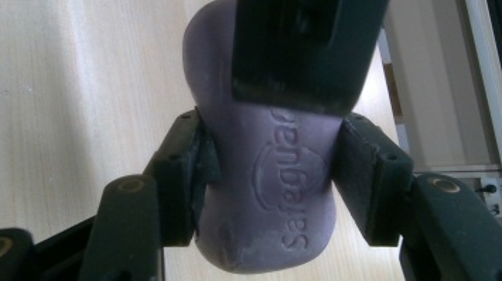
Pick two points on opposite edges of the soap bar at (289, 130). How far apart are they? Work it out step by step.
Actual span ≈ 3.4 cm
Edge pixels: (213, 136), (339, 127)
Span in the image = √((339 − 213)² + (136 − 127)²) = 126 px
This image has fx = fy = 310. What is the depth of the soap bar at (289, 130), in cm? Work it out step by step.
Depth = focal length × actual span ÷ span in the image = 310 × 3.4 ÷ 126 = 8.4 cm
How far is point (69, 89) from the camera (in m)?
0.161
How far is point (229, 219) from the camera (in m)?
0.085
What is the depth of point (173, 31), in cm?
21.3
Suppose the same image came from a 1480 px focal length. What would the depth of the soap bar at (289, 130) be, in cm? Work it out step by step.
Depth = focal length × actual span ÷ span in the image = 1480 × 3.4 ÷ 126 = 39.9 cm
